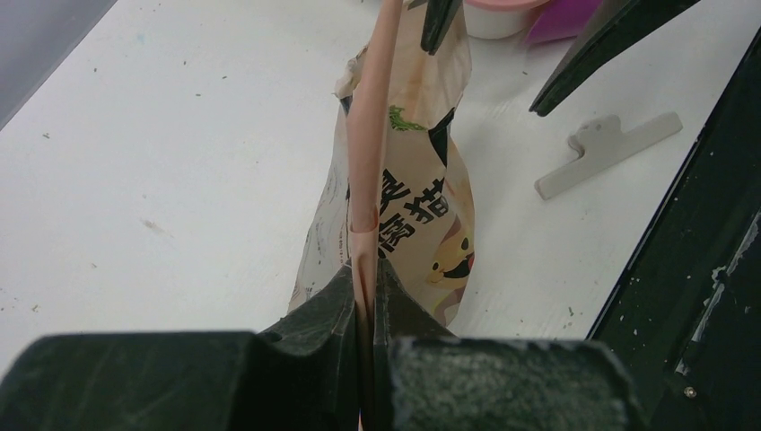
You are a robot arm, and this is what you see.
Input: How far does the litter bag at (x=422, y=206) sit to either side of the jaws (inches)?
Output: 0.9 inches to the right
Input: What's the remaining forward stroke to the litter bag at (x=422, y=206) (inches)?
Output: 2.2 inches
